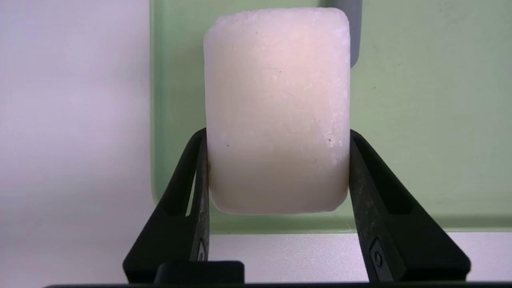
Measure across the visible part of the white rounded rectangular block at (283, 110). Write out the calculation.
True size ≈ 5.5 cm
Edge pixels: (206, 113), (349, 109)
Size in pixels = √((349 - 206)² + (113 - 109)²) = 143 px
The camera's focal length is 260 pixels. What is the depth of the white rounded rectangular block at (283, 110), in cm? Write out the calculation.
Distance = focal length × true size / size in pixels = 260 × 5.5 / 143 = 10.0 cm
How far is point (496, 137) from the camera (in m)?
0.180
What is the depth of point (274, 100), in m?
0.095
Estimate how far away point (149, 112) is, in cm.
20.1
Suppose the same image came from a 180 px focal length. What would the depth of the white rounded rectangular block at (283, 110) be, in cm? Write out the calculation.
Distance = focal length × true size / size in pixels = 180 × 5.5 / 143 = 6.9 cm
